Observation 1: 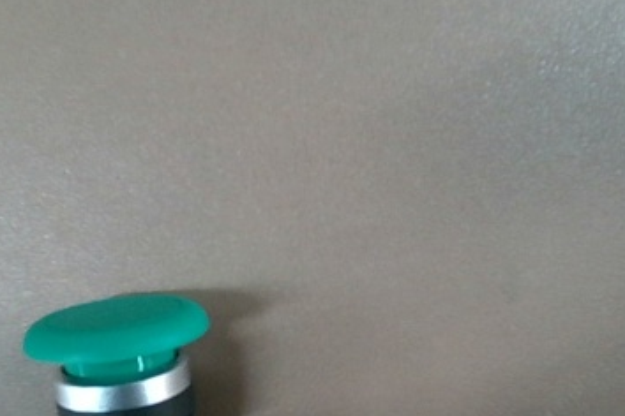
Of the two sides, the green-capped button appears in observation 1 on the left.
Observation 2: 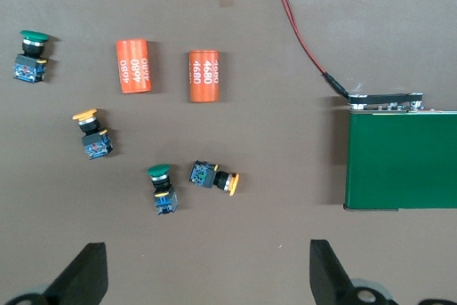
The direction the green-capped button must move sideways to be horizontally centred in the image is right.
